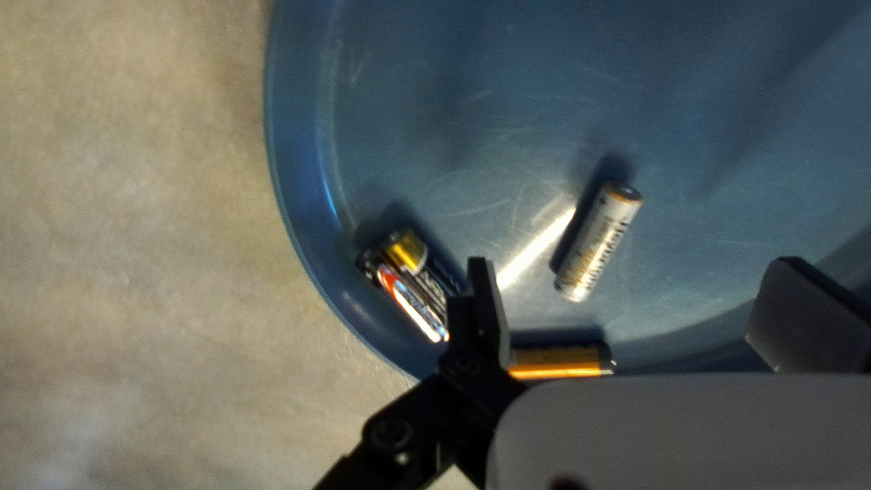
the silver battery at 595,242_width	1.4 cm.
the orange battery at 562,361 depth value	21.5 cm.
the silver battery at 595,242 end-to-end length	4.9 cm.
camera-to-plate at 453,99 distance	16.1 cm.
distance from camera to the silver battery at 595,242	17.7 cm.
